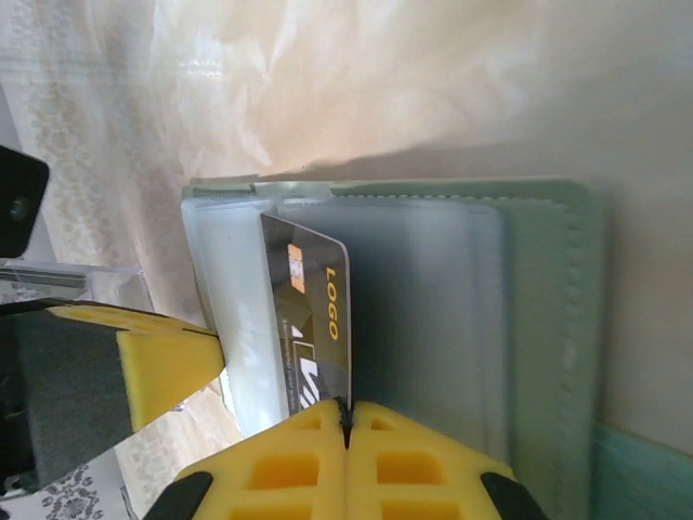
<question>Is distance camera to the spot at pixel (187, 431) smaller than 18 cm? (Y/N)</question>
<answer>N</answer>
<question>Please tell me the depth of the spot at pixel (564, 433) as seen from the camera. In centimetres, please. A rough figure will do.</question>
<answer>Looks like 7 cm.</answer>
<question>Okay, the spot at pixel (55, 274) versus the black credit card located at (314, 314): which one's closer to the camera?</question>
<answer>the black credit card located at (314, 314)</answer>
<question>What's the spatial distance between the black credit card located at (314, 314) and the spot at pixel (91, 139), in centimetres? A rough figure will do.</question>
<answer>About 27 cm apart.</answer>
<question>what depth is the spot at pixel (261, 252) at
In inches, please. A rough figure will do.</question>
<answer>Around 5 in.</answer>
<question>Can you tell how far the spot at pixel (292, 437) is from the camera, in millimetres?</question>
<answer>Looks like 74 mm.</answer>
